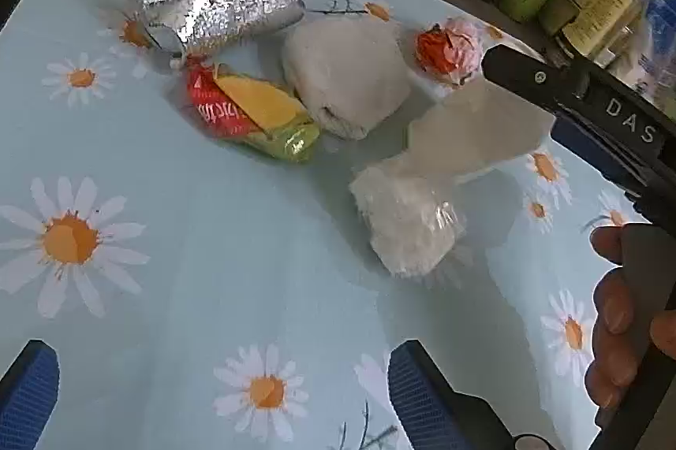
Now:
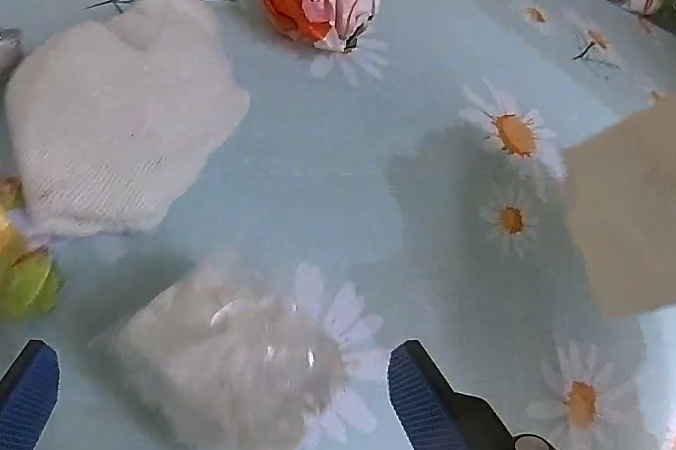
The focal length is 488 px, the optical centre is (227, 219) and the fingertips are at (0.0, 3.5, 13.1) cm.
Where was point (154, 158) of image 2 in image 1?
[376, 101]
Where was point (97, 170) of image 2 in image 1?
[348, 94]
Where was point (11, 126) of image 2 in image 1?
[296, 55]
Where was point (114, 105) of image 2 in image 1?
[358, 64]
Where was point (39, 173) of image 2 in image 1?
[320, 85]
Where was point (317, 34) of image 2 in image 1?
[447, 69]
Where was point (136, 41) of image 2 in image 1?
[369, 34]
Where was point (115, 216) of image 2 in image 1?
[350, 122]
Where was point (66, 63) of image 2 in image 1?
[334, 32]
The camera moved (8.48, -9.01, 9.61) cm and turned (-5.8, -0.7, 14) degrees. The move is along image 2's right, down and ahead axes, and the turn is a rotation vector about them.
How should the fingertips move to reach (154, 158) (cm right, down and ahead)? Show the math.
In image 1: (376, 101)
Lens distortion: small
Corrected for the turn = (376, 101) rotated by (5.8, 0.7, -14) degrees = (347, 12)
Parallax in x = 347 - 154 = 193 px
Pixels from centre = 347 - 227 = 120 px
Depth = (focal length * move right - pixels from centre * move ahead) / parallax = (488 * 8.48 - 120 * 9.61) / 193 = (4138.24 - 1153.2) / 193 = 2985.04 / 193 = 15.5 cm
Right of the camera = (x - centre x) * depth / focal length = (154 - 227) * 15.5 / 488 = -2.3 cm
Down from the camera = (y - centre y) * depth / focal length = (158 - 219) * 15.5 / 488 = -1.9 cm
Offset = (right, down, depth) - fingertips = (-2.3, -1.9, 15.5) - (0.0, 3.5, 13.1) = (-2.3, -5.4, 2.4) cm
Between the fingers? no
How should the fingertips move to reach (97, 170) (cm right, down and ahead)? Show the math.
In image 1: (348, 94)
Lens distortion: small
Corrected for the turn = (348, 94) rotated by (5.8, 0.7, -14) degrees = (317, 12)
Parallax in x = 317 - 97 = 220 px
Pixels from centre = 317 - 227 = 90 px
Depth = (focal length * move right - pixels from centre * move ahead) / parallax = (488 * 8.48 - 90 * 9.61) / 220 = (4138.24 - 864.9) / 220 = 3273.34 / 220 = 14.9 cm
Right of the camera = (x - centre x) * depth / focal length = (97 - 227) * 14.9 / 488 = -4.0 cm
Down from the camera = (y - centre y) * depth / focal length = (170 - 219) * 14.9 / 488 = -1.5 cm
Offset = (right, down, depth) - fingertips = (-4.0, -1.5, 14.9) - (0.0, 3.5, 13.1) = (-4.0, -5.0, 1.8) cm
Between the fingers? no
